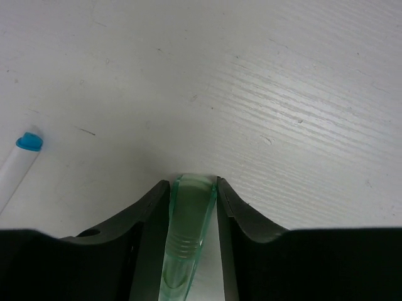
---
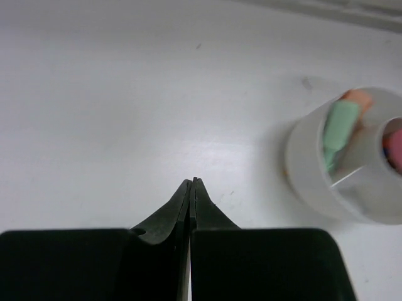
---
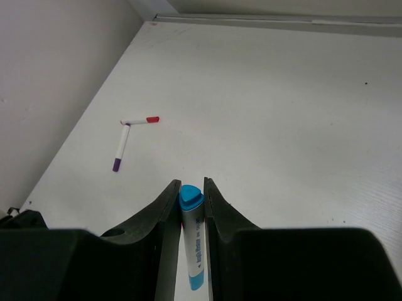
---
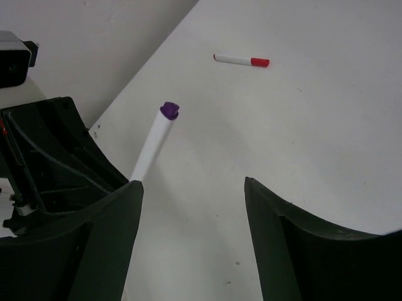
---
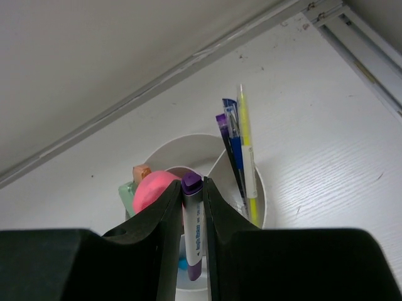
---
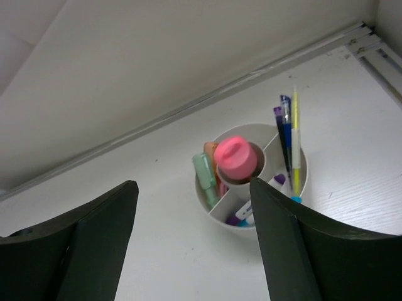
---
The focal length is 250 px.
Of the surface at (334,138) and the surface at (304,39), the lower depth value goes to the surface at (334,138).
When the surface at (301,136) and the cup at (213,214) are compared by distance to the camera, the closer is the cup at (213,214).
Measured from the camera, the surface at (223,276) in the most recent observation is 0.355 metres away.
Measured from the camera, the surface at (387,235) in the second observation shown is 0.349 metres away.
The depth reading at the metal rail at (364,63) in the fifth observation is 0.326 metres.
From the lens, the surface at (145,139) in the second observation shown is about 0.315 metres away.
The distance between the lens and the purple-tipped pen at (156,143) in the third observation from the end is 0.161 metres.
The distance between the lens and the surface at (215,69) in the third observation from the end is 0.471 metres.
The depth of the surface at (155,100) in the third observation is 0.598 metres.
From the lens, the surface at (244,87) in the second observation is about 0.352 metres away.
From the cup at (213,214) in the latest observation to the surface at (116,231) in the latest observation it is 0.211 metres.
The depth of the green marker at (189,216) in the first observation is 0.151 metres.
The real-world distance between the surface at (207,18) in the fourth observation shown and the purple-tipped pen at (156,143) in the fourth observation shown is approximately 0.483 metres.
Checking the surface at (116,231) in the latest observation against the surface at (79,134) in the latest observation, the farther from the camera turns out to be the surface at (79,134) in the latest observation.
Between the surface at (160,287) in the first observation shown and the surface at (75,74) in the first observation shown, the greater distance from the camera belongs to the surface at (75,74) in the first observation shown.
